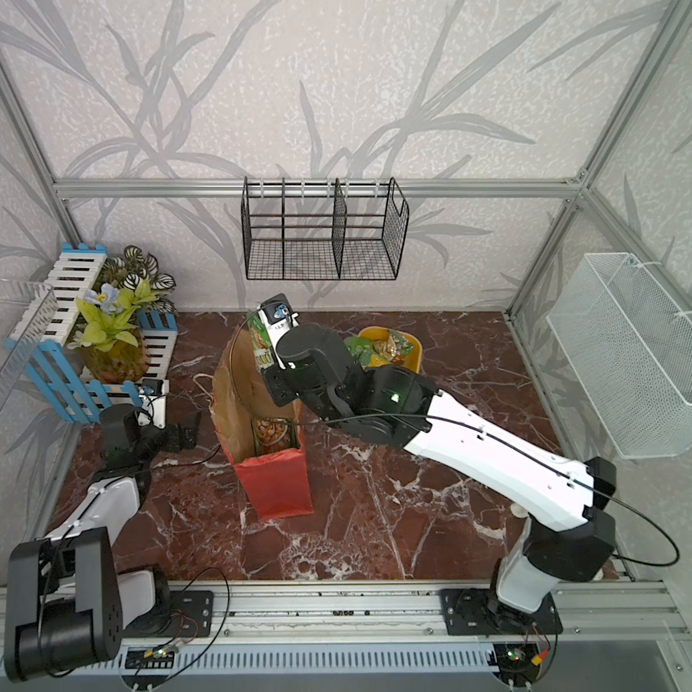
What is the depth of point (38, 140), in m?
0.884
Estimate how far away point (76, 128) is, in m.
0.878
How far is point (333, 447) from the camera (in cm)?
96.5
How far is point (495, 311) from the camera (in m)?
1.256
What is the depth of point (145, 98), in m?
0.843
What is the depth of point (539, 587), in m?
0.564
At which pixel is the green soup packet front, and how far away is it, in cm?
(273, 434), 95.9 cm
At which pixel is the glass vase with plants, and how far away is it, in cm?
(130, 280), 89.9 cm
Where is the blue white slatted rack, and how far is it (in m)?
(40, 345), 0.793 m
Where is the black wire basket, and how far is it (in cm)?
(291, 230), 108.3 cm
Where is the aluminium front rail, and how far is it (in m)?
(223, 613), 0.758 m
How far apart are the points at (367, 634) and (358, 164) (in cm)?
93.3
